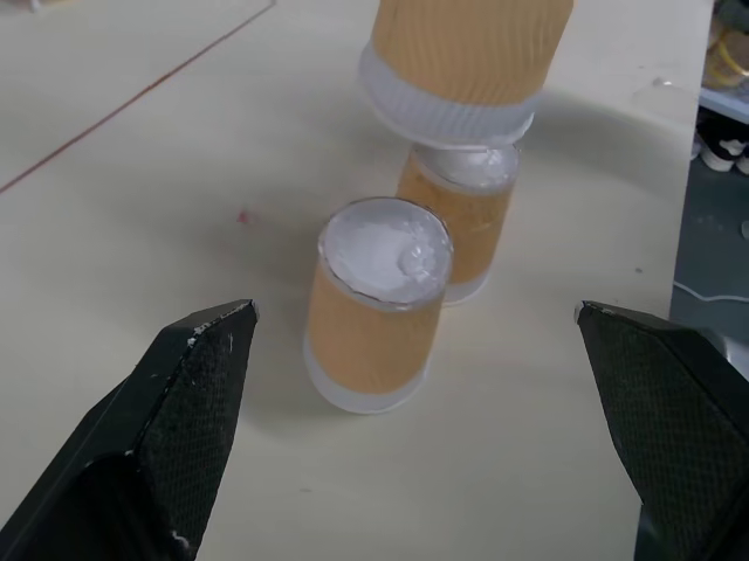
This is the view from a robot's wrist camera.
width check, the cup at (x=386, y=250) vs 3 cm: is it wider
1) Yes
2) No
1
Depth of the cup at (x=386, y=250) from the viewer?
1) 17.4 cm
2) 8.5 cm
1
